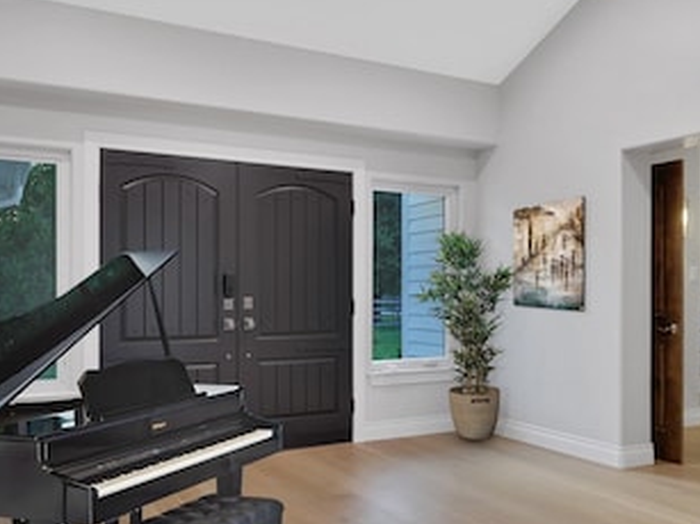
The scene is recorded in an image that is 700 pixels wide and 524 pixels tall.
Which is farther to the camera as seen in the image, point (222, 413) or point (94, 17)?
point (94, 17)

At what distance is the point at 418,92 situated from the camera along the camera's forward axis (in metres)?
5.78

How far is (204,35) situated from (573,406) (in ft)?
12.9

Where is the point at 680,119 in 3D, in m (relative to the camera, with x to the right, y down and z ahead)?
(2.19, -0.94, 4.88)

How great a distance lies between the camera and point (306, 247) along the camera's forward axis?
5572mm

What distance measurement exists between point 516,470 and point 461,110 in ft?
9.89

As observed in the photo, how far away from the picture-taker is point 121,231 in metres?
4.71

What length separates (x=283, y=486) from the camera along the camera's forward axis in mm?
4411

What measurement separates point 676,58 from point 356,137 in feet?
7.68

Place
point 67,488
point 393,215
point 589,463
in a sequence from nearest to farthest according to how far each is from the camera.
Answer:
1. point 67,488
2. point 589,463
3. point 393,215

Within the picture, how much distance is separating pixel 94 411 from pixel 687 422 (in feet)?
19.5

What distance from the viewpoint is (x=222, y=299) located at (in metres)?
5.14

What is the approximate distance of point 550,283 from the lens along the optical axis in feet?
18.6

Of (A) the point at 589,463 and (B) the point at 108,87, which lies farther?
(A) the point at 589,463

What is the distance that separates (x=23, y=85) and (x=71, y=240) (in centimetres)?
104

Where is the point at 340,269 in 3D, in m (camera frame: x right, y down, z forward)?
(-0.10, 0.08, 5.76)

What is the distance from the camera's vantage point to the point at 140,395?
8.81ft

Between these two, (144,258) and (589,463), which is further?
(589,463)

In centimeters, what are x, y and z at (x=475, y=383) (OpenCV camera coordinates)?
(106, 107, 598)

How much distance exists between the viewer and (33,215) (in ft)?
15.0

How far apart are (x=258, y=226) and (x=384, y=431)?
208 centimetres

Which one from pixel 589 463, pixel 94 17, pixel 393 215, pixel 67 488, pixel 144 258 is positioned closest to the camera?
pixel 67 488

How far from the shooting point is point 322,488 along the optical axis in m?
4.39
